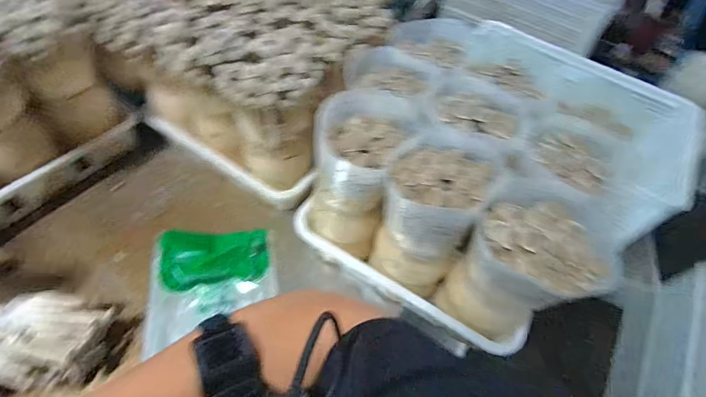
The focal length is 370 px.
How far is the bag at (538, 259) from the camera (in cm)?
55.8
